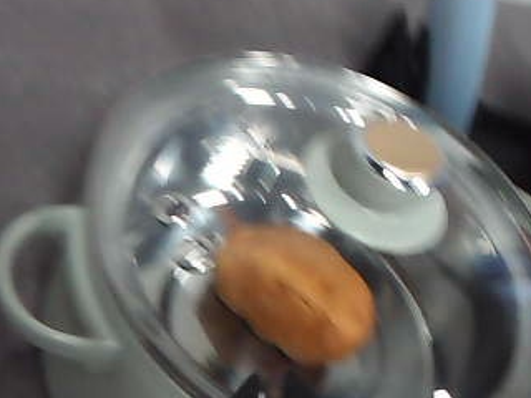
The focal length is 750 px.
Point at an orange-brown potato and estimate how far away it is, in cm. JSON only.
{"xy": [286, 279], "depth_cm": 38.3}
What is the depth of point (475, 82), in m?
0.53
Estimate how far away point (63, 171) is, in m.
0.51
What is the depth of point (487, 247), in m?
0.43
